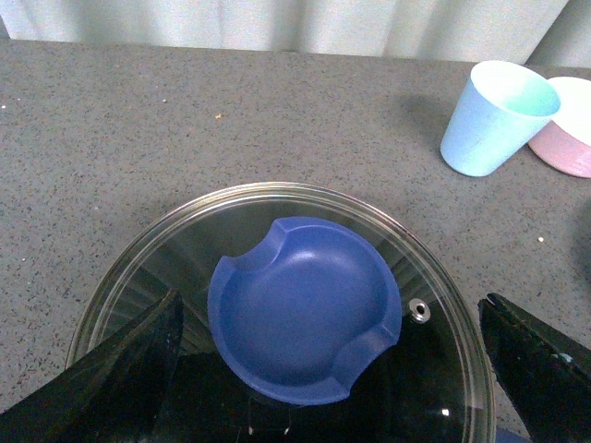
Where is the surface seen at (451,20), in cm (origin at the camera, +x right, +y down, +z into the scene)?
(19.4, -25.6, 45.3)

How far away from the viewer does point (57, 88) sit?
0.352 meters

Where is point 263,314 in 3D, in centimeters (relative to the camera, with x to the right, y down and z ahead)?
(-0.9, 2.6, 11.2)

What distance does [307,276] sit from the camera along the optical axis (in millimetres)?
120

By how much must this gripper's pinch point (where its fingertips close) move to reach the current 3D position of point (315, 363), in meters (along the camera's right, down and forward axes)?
(-0.003, 0.018, 0.003)

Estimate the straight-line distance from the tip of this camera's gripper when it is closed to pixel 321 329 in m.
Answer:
0.014

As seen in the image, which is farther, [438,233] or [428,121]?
[428,121]

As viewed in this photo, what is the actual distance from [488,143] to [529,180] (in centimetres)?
8.8

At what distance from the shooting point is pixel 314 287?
11.9cm

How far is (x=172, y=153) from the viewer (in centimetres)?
31.9

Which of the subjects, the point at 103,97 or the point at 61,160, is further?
the point at 103,97

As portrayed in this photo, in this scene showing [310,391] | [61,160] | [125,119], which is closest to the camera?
[310,391]

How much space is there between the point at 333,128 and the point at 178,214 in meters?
0.229

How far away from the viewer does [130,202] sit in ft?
0.934

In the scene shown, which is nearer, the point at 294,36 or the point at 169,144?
the point at 169,144

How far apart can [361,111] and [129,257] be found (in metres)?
0.299

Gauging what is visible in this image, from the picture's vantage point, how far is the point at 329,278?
0.121 m

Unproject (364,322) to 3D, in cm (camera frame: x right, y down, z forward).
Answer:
(2.2, 3.0, 11.5)

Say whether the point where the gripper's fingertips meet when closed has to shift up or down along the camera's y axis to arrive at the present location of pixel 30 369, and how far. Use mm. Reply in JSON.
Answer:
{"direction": "down", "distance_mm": 60}

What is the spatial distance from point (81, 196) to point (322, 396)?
0.263 meters

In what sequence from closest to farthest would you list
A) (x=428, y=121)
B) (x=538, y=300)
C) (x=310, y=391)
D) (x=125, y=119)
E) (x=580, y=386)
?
(x=580, y=386) < (x=310, y=391) < (x=538, y=300) < (x=125, y=119) < (x=428, y=121)

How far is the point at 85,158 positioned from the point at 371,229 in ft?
0.822

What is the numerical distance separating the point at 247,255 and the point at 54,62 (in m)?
0.388

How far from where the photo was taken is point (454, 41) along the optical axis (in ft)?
1.545

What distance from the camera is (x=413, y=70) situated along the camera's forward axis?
1.481ft

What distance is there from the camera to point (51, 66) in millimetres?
370

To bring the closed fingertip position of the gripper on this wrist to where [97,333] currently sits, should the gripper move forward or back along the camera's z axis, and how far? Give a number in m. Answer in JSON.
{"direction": "forward", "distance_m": 0.045}
